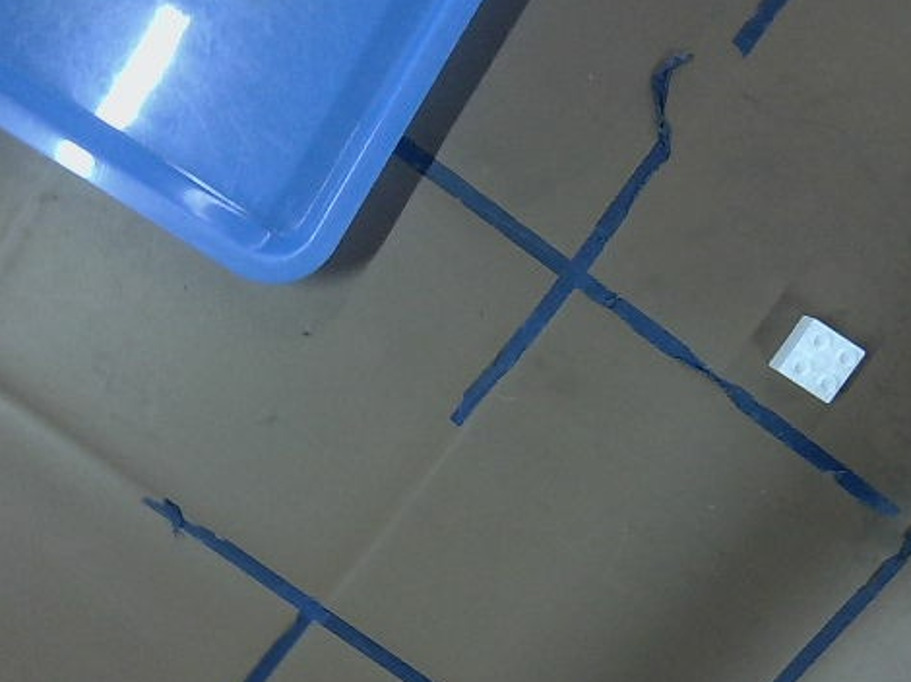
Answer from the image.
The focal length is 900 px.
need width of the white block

Approximately 3.6 cm.

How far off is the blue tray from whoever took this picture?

Close to 45.2 cm.

